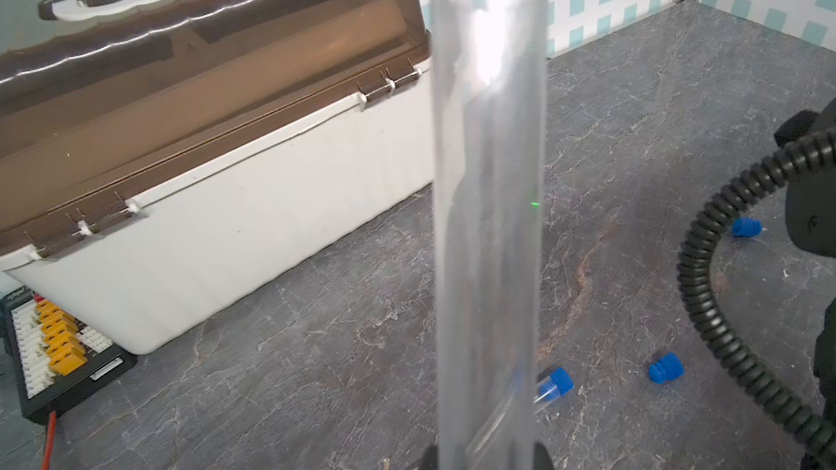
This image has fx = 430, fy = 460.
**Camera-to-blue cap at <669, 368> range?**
Approx. 11.9 inches

